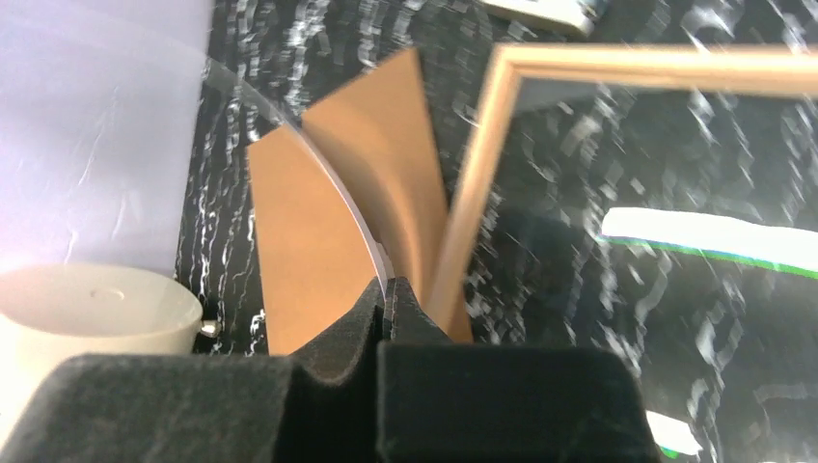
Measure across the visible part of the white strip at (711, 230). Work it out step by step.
Physical size: about 2.5 cm
Edges: (709, 249), (714, 215)
Size in pixels = sqrt((714 - 709)^2 + (249 - 215)^2) = 34 px
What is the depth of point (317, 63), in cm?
54.5
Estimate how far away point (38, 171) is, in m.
0.581
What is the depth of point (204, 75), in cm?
70.8
